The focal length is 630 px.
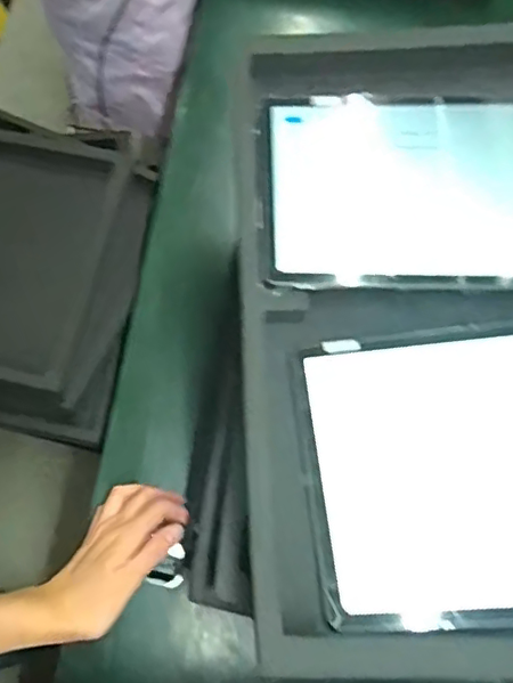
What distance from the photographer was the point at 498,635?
0.366 m

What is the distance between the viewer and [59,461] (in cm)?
131.3

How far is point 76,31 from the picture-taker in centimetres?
91.4

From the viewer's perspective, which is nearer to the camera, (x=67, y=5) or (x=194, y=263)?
(x=194, y=263)

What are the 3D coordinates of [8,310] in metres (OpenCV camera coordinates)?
(-0.277, -0.034, 0.663)

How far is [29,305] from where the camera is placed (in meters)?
0.669

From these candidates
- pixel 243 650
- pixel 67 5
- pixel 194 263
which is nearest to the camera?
pixel 243 650

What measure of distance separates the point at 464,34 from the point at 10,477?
45.95 inches

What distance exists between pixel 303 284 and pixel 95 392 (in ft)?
1.076

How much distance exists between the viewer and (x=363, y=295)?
1.449 ft

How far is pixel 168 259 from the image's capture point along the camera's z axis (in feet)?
2.287

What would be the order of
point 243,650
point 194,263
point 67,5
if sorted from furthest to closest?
1. point 67,5
2. point 194,263
3. point 243,650

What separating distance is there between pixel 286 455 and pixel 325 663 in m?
0.110

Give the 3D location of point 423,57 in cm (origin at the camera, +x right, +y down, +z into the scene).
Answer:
(12.5, -22.3, 51.2)

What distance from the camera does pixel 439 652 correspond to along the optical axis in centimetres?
36.1

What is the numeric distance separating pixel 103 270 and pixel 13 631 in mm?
390

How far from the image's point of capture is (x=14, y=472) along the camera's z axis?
129.2 centimetres

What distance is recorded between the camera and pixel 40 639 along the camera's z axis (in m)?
0.435

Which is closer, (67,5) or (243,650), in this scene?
(243,650)

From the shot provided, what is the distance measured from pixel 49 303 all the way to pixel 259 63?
0.344 metres

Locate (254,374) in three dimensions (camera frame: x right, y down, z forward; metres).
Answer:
(-0.005, 0.020, 0.402)

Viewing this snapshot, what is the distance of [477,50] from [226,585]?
43.7 centimetres
